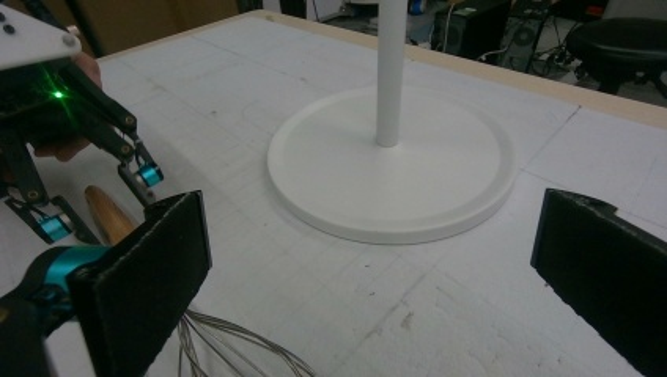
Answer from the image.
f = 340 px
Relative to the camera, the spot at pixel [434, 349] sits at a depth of 17.4cm.
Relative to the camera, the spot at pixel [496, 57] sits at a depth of 155.3cm.
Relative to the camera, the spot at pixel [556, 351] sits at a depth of 16.9cm.
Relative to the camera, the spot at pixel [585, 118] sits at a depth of 31.7cm.
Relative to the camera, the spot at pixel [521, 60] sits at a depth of 154.7cm.
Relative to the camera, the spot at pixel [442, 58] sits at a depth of 46.4cm.
